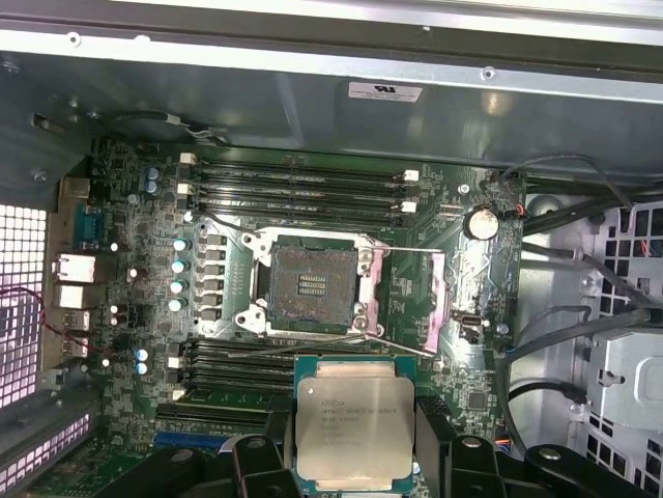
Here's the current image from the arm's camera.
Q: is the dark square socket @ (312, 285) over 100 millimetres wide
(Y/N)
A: N
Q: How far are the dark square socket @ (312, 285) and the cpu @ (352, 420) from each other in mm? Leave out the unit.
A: 147
